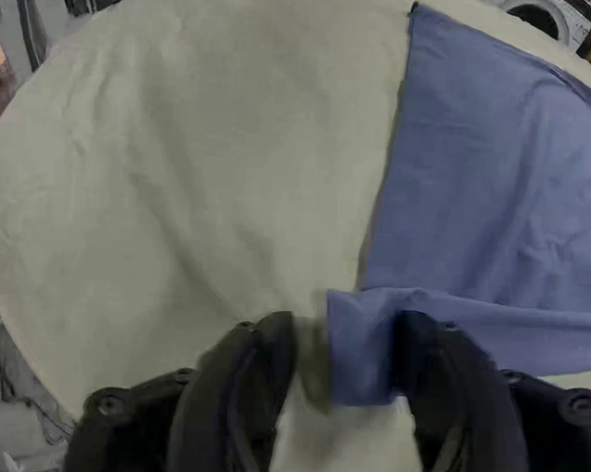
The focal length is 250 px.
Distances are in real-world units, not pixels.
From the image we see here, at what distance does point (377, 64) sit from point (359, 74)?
2.7 centimetres

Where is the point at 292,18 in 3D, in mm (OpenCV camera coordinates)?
(-16, -239, 204)

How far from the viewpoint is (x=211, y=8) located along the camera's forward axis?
23.0 centimetres

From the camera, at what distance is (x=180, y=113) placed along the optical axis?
16.5 centimetres

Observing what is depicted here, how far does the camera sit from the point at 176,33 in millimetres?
207

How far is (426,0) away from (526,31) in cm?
40.1

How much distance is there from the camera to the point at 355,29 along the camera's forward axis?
193 mm

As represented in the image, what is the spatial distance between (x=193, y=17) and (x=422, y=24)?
0.972ft

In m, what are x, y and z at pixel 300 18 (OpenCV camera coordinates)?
(-0.007, -0.241, 0.204)

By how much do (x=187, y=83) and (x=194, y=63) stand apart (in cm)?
2.9

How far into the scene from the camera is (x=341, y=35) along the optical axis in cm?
18.8

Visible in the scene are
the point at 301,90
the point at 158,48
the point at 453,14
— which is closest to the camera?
the point at 301,90

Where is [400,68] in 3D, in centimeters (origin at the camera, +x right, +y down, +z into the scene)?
(9.0, -15.2, 17.4)

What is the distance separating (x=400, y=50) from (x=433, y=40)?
64mm

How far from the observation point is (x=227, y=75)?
0.567 ft

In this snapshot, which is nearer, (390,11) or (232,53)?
(232,53)

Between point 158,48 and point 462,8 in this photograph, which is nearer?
point 158,48

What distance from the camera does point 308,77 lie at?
0.553 ft

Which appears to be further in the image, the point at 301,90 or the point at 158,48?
the point at 158,48

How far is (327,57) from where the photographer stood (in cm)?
17.4

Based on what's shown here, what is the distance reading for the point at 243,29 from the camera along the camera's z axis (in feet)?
0.65

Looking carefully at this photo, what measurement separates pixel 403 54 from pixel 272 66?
0.428ft

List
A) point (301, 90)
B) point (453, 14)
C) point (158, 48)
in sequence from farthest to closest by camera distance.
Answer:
point (453, 14) → point (158, 48) → point (301, 90)
